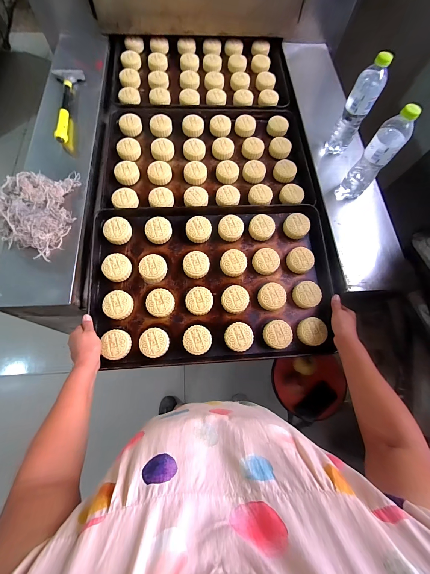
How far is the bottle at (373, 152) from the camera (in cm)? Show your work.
Edge pixels: (419, 105), (336, 199)
Real size ~ 30.1 cm
Size in pixels = sqrt((419 - 336)**2 + (199 - 105)**2) = 125 px
Focal length ~ 240 px
Distance from the camera = focal length * real size / size in pixels = 240 * 30.1 / 125 = 57.8 cm
